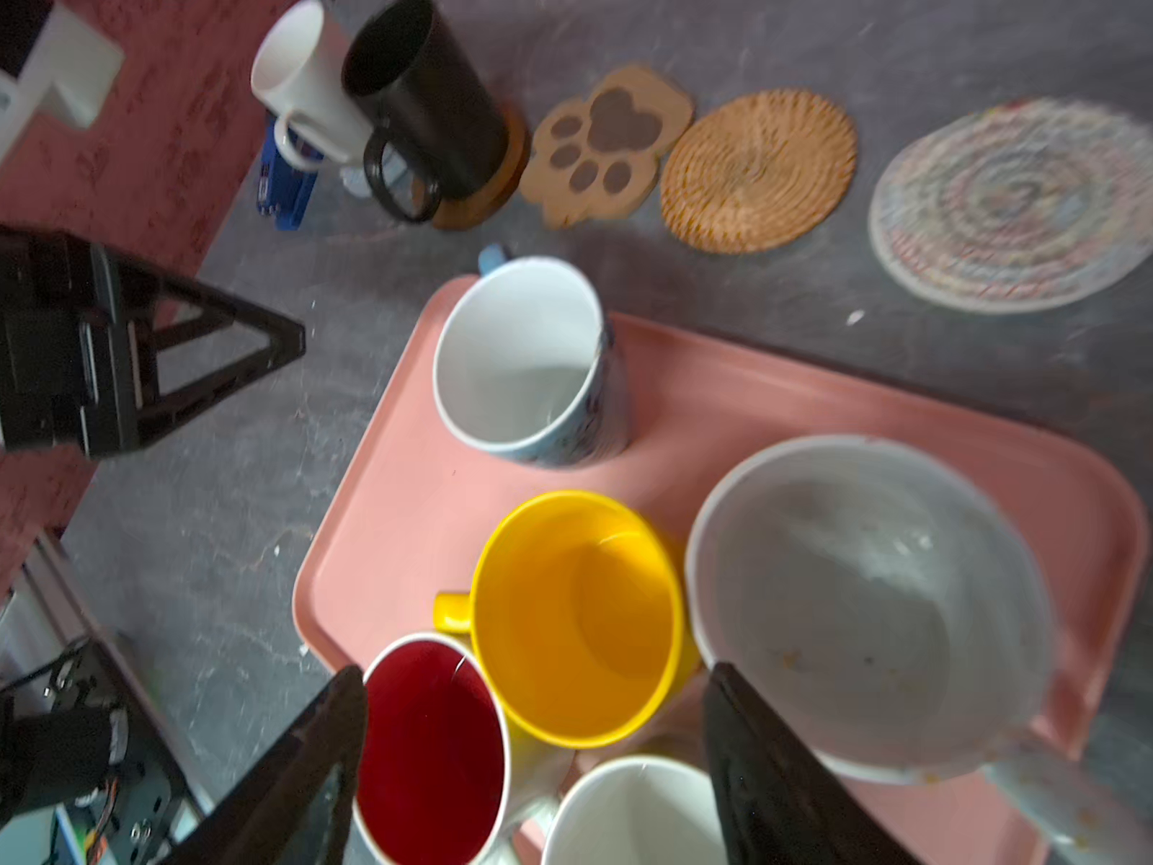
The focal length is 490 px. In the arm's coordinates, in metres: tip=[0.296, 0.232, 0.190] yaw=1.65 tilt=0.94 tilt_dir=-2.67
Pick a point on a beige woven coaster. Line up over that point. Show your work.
Beige woven coaster: pixel (759, 166)
Where the gripper would land: (684, 652)
Offset right in the picture ≈ 0.076 m
Offset up in the picture ≈ 0.249 m
Picture right, in the arm's axes = (cos(yaw), sin(yaw)) = (cos(1.65), sin(1.65)) = (-0.079, 0.997)
Picture up, in the arm's axes = (-sin(yaw), cos(yaw)) = (-0.997, -0.079)
Move = offset right · picture right + offset up · picture up = 0.076 · (-0.079, 0.997) + 0.249 · (-0.997, -0.079) = (-0.254, 0.056) m
Target = tip + move = (0.296, 0.232) + (-0.254, 0.056) = (0.042, 0.288) m
Length of the move = √((-0.254)² + 0.056²) = 0.260 m
Lined up before moving (within 0.02 m)? 0.260 ≥ 0.02, so no
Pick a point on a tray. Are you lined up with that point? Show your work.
Tray: pixel (422, 499)
Where the gripper would land: (684, 652)
Offset right in the picture ≈ -0.165 m
Offset up in the picture ≈ 0.088 m
Picture right, in the arm's axes = (cos(yaw), sin(yaw)) = (cos(1.65), sin(1.65)) = (-0.079, 0.997)
Picture up, in the arm's axes = (-sin(yaw), cos(yaw)) = (-0.997, -0.079)
Move = offset right · picture right + offset up · picture up = -0.165 · (-0.079, 0.997) + 0.088 · (-0.997, -0.079) = (-0.075, -0.171) m
Target = tip + move = (0.296, 0.232) + (-0.075, -0.171) = (0.221, 0.061) m
Length of the move = √((-0.075)² + (-0.171)²) = 0.187 m
Lined up (within 0.02 m)? 0.187 ≥ 0.02, so no
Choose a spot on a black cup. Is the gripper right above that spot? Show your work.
Black cup: pixel (413, 82)
Where the gripper would land: (684, 652)
Offset right in the picture ≈ -0.110 m
Offset up in the picture ≈ 0.312 m
Picture right, in the arm's axes = (cos(yaw), sin(yaw)) = (cos(1.65), sin(1.65)) = (-0.079, 0.997)
Picture up, in the arm's axes = (-sin(yaw), cos(yaw)) = (-0.997, -0.079)
Move = offset right · picture right + offset up · picture up = -0.110 · (-0.079, 0.997) + 0.312 · (-0.997, -0.079) = (-0.302, -0.134) m
Target = tip + move = (0.296, 0.232) + (-0.302, -0.134) = (-0.006, 0.098) m
Length of the move = √((-0.302)² + (-0.134)²) = 0.330 m
Lined up (within 0.02 m)? 0.330 ≥ 0.02, so no
